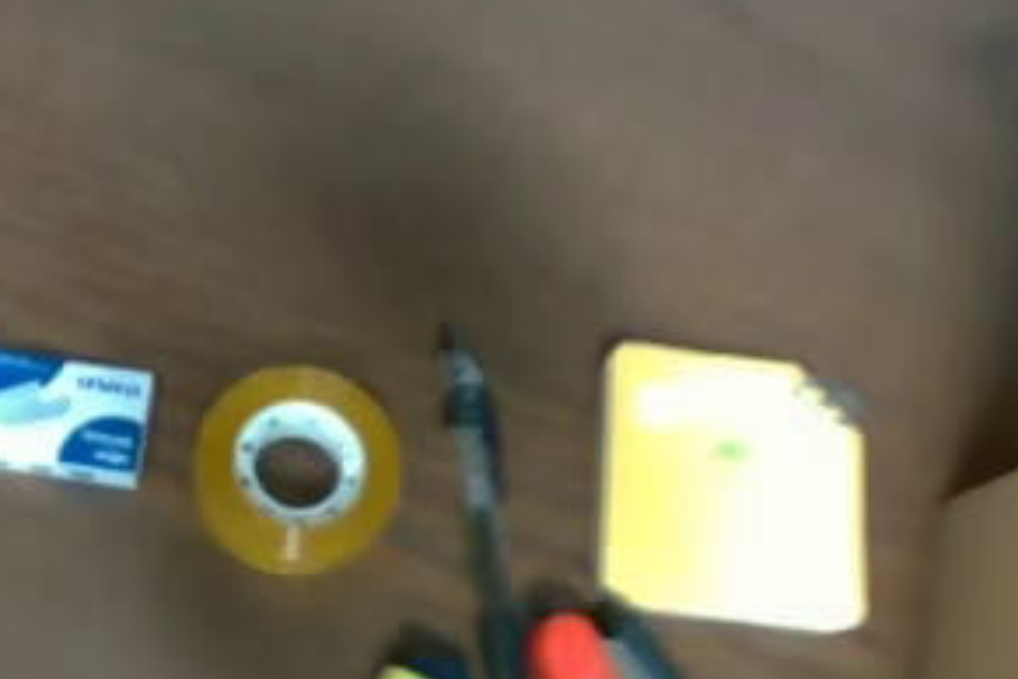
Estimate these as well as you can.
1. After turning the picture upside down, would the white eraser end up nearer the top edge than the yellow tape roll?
no
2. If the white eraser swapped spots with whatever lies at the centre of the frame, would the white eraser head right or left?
right
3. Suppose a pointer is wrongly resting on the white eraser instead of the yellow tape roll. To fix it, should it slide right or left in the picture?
right
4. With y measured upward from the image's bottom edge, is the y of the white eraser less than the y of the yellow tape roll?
no
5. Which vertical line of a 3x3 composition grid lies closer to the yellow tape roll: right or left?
left
